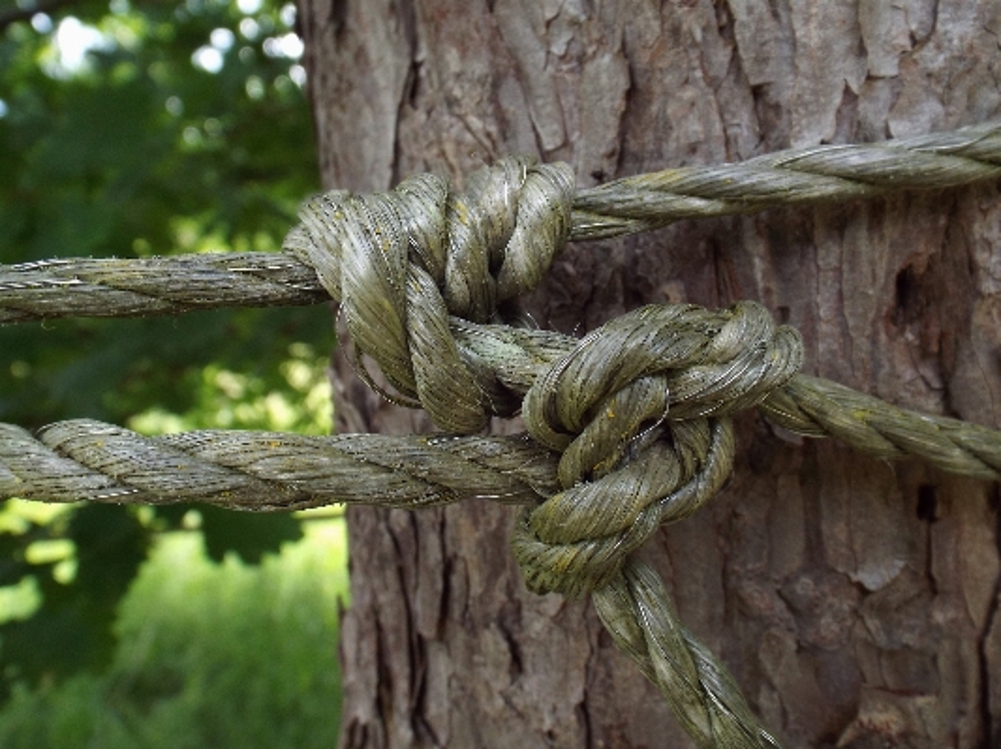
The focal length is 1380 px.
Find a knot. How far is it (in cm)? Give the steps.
Position in the image: (641, 430)
Endpoints: (524, 577), (746, 303)
Span in pixels = sqrt((746 - 524)^2 + (577 - 303)^2) = 353 px
True span: about 6.5 cm
Depth = focal length * true span / span in pixels = 1380 * 6.5 / 353 = 25.4 cm
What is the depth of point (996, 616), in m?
0.281
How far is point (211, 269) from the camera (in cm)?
26.2
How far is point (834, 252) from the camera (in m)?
0.279
